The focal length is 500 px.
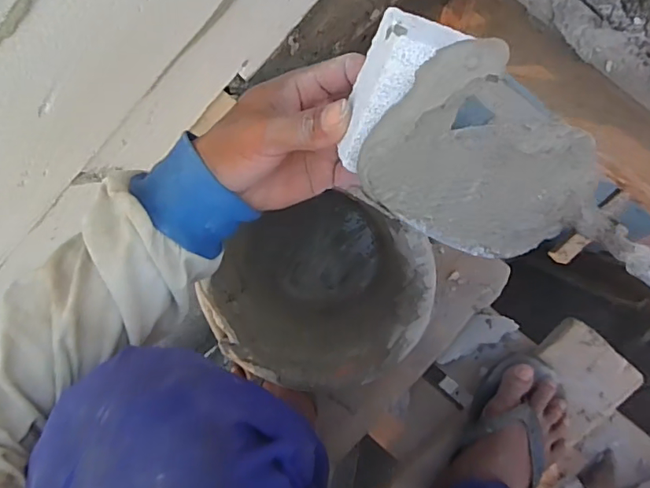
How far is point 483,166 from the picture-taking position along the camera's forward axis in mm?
279

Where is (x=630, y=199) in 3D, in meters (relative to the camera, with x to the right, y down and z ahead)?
(0.648, -0.094, 1.066)

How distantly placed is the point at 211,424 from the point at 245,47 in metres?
0.54

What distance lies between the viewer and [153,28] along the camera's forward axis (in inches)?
18.95

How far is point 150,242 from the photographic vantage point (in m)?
0.33

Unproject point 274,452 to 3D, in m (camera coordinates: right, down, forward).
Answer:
(-0.030, 0.124, 0.300)

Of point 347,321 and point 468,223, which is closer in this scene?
point 468,223

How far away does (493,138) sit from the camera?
267 millimetres

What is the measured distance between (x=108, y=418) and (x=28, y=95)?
1.030ft

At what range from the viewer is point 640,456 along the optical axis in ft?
2.12

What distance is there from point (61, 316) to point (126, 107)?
12.28 inches

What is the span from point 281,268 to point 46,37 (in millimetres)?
385

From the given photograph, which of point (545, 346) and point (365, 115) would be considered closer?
point (365, 115)

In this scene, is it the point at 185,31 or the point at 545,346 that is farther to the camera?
the point at 545,346

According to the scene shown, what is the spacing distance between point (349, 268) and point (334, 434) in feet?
0.72

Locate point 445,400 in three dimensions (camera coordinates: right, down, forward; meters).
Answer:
(0.165, 0.215, 0.692)

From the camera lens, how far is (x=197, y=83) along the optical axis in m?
0.63

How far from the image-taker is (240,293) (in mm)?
589

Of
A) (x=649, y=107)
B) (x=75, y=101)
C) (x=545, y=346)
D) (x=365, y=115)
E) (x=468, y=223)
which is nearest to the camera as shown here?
(x=365, y=115)

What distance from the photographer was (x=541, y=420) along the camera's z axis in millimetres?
588

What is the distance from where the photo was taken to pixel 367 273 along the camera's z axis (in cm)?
67.1

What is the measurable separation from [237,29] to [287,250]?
285 millimetres

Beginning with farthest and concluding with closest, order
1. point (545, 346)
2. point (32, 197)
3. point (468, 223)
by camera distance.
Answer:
point (545, 346) > point (32, 197) > point (468, 223)
